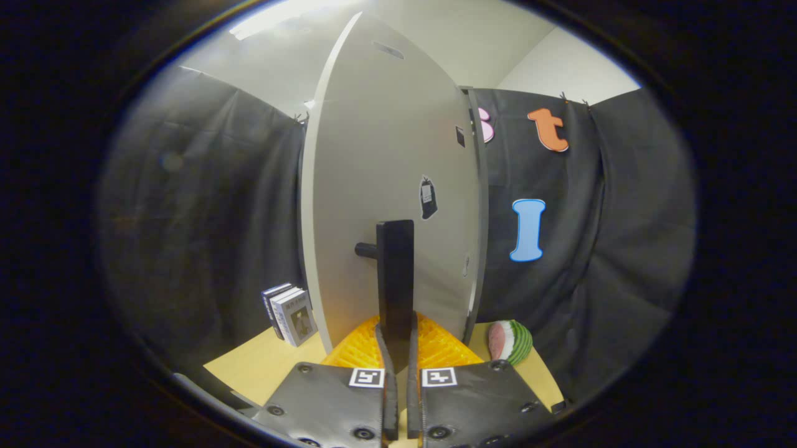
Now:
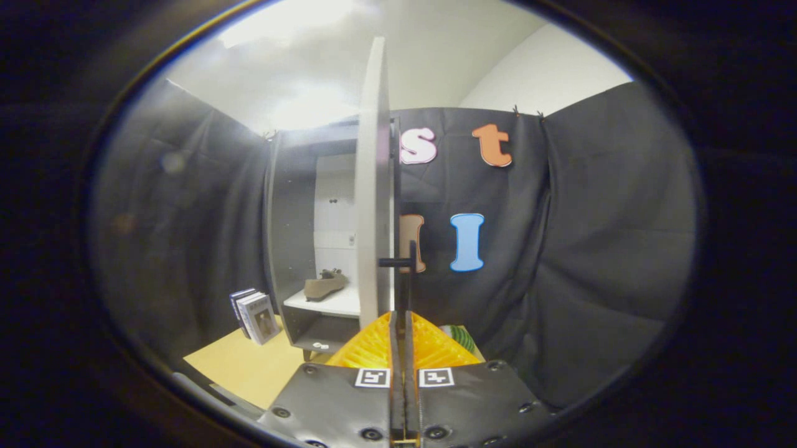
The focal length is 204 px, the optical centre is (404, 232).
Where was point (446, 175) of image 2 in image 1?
[506, 158]
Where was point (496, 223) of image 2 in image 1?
[556, 210]
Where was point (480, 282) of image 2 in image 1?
[537, 273]
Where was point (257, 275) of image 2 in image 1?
[292, 270]
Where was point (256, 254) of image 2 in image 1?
[290, 243]
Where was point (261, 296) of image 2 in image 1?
[299, 292]
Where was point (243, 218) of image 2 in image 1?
[275, 205]
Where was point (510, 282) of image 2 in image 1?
[565, 274]
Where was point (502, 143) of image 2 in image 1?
[557, 128]
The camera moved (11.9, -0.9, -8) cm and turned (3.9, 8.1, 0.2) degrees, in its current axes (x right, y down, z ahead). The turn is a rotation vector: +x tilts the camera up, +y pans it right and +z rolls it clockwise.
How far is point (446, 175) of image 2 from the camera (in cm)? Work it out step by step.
In image 1: (506, 158)
Lens distortion: too large to triangulate
Depth: about 83.1 cm
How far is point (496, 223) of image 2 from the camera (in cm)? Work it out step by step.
In image 1: (556, 210)
Lens distortion: too large to triangulate
Depth: about 82.2 cm
